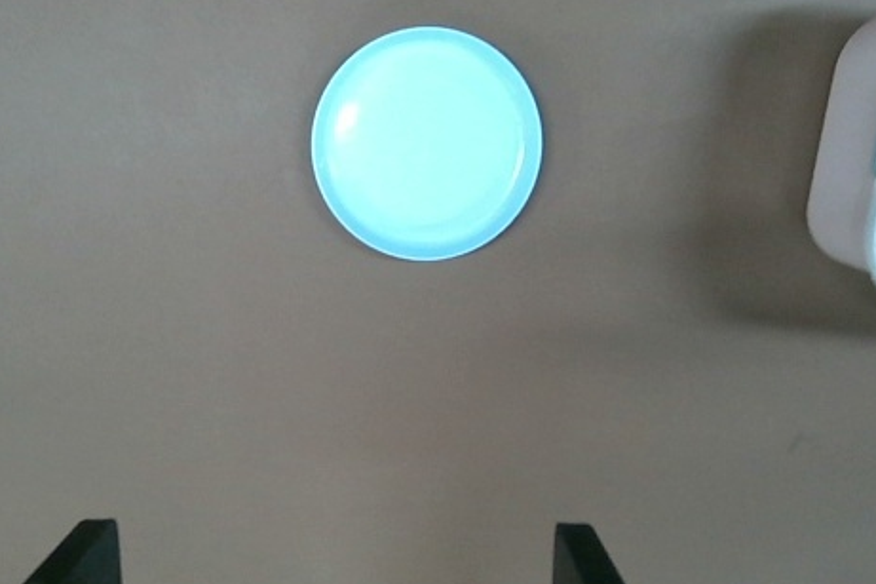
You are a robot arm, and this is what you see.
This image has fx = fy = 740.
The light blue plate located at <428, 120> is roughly 7in across.
